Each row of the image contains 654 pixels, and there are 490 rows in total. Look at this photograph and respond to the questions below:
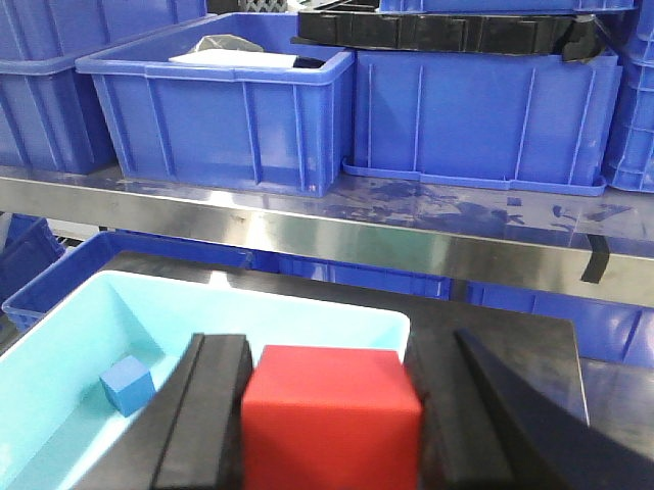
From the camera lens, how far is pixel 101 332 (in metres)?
0.511

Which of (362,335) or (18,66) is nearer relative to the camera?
(362,335)

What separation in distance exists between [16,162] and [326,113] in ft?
1.636

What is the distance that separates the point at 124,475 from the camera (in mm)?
74

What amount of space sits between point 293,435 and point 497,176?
65.3 centimetres

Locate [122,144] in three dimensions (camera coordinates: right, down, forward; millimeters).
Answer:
(-289, -120, 726)

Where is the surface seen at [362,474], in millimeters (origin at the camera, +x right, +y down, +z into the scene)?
(8, 51, 106)

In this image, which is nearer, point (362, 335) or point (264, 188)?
point (362, 335)

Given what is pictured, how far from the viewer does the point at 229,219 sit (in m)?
0.646

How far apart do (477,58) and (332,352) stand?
0.616 metres

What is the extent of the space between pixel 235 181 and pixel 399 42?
28.7 cm

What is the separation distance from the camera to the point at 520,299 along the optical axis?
3.124 feet

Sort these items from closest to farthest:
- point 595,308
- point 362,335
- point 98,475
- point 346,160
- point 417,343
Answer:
point 98,475 → point 417,343 → point 362,335 → point 346,160 → point 595,308

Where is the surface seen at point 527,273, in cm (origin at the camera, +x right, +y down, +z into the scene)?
(22.0, 4.8, 55.6)

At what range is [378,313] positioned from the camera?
445 millimetres

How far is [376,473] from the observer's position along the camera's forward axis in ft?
0.349

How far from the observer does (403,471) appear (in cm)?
10.2

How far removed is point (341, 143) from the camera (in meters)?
0.725

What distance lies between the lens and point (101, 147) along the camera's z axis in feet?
2.598

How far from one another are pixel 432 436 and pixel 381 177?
2.178 feet

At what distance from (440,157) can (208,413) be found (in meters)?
0.666

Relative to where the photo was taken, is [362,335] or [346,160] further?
[346,160]

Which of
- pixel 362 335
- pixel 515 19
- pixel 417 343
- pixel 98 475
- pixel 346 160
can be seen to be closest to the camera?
pixel 98 475
